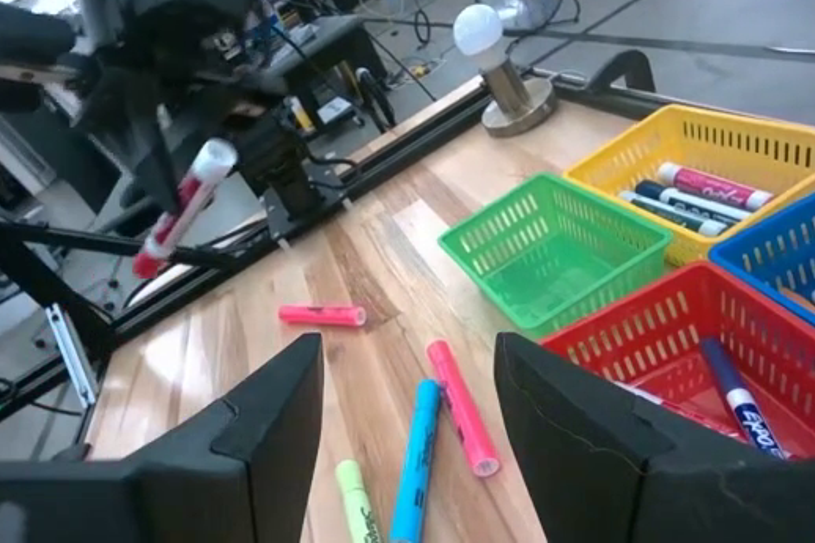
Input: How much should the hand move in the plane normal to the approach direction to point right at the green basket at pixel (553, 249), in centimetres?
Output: 15.7 cm to the right, then 9.1 cm down
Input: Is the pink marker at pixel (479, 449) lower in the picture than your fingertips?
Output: Yep
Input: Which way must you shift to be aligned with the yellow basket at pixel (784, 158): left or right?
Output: Right
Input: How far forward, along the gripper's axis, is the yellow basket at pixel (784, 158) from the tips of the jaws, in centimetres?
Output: 25.9 cm
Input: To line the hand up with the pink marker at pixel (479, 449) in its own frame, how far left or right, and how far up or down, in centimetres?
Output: 6.3 cm to the right, then 16.6 cm down
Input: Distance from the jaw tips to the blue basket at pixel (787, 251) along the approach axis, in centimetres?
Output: 18.2 cm
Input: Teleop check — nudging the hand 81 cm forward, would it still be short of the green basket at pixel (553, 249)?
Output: Nope
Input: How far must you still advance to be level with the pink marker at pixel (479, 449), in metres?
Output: 0.161 m
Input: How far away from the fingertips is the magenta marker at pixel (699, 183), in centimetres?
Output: 38.6 cm
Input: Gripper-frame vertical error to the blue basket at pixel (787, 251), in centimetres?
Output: 4.2 cm down
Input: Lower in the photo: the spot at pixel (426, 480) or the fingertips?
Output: The spot at pixel (426, 480)
